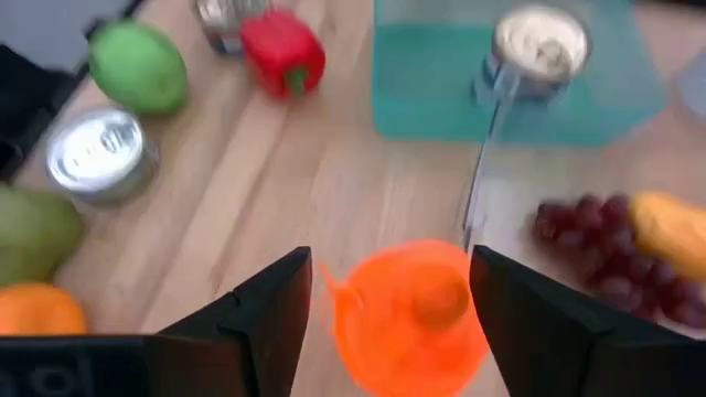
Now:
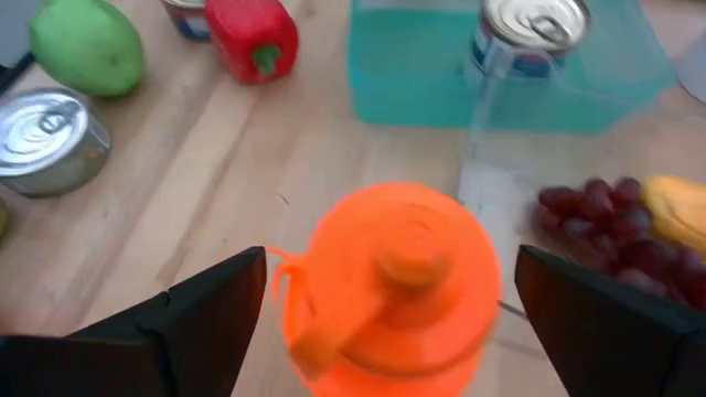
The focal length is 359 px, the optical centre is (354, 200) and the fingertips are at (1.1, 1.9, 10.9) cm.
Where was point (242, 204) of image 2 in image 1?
[277, 211]
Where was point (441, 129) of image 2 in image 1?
[455, 143]
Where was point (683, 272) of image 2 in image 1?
[657, 282]
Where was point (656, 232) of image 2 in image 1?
[639, 244]
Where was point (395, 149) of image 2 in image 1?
[413, 162]
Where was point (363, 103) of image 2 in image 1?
[385, 121]
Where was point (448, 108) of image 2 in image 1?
[461, 126]
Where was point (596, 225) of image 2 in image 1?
[585, 237]
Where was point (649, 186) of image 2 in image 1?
[636, 203]
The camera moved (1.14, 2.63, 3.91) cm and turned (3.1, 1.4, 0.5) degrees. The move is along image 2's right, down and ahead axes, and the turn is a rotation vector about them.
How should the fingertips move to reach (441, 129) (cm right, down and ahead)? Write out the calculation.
Match in image 1: (455, 143)
Lens distortion: small
With the camera's turn undone = (455, 143) rotated by (-3.1, -1.4, -0.5) degrees = (445, 162)
Shift in y = 162 − 129 = 33 px
Pixels from centre = 162 − 200 = -38 px
Depth = (focal length × move down − pixels from centre × move ahead) / shift = (359 × 2.63 − (-38) × 3.91) / 33 = (944.17 − (-148.58)) / 33 = 1092.75 / 33 = 33.1 cm
Right of the camera = (x − centre x) × depth / focal length = (441 − 354) × 33.1 / 359 = 8.0 cm
Down from the camera = (y − centre y) × depth / focal length = (129 − 200) × 33.1 / 359 = -6.5 cm
From the fingertips = (right, down, depth) − fingertips = (8.0, -6.5, 33.1) − (1.1, 1.9, 10.9) = (6.9, -8.4, 22.2) cm
Between the fingers? no
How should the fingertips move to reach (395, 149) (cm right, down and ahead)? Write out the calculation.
Match in image 1: (413, 162)
Lens distortion: small
With the camera's turn undone = (413, 162) rotated by (-3.1, -1.4, -0.5) degrees = (404, 181)
Shift in y = 181 − 149 = 32 px
Pixels from centre = 181 − 200 = -19 px
Depth = (focal length × move down − pixels from centre × move ahead) / shift = (359 × 2.63 − (-19) × 3.91) / 32 = (944.17 − (-74.29)) / 32 = 1018.46 / 32 = 31.8 cm
Right of the camera = (x − centre x) × depth / focal length = (395 − 354) × 31.8 / 359 = 3.6 cm
Down from the camera = (y − centre y) × depth / focal length = (149 − 200) × 31.8 / 359 = -4.5 cm
From the fingertips = (right, down, depth) − fingertips = (3.6, -4.5, 31.8) − (1.1, 1.9, 10.9) = (2.5, -6.4, 20.9) cm
Between the fingers? no
